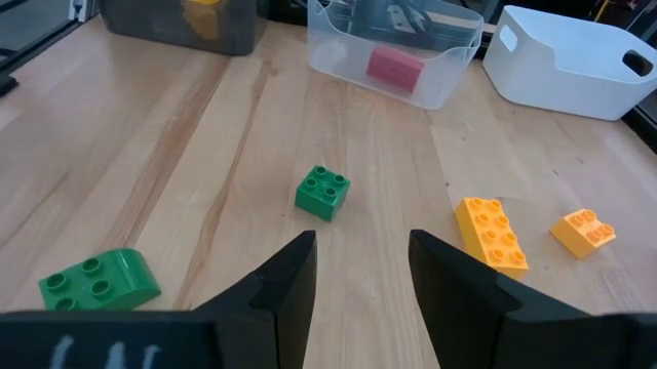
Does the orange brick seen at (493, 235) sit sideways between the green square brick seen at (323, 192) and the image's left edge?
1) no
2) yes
1
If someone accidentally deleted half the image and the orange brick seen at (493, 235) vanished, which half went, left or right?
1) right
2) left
1
